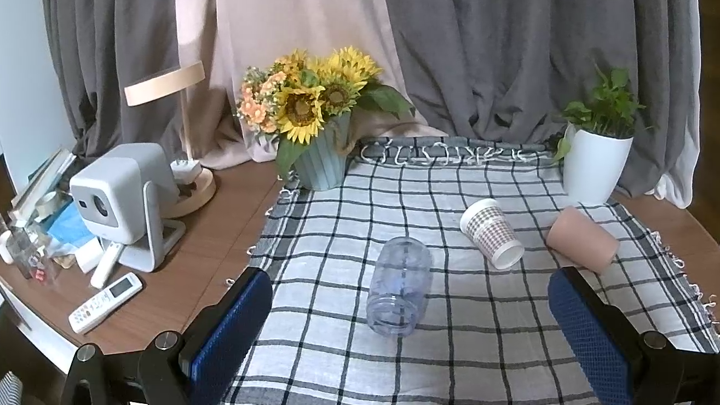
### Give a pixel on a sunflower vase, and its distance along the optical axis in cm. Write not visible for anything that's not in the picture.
<321, 164>, 63 cm

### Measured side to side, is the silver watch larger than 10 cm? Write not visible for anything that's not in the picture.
not visible

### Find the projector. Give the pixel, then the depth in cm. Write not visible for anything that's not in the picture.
<124, 194>, 37 cm

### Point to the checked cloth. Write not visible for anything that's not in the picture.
<469, 350>

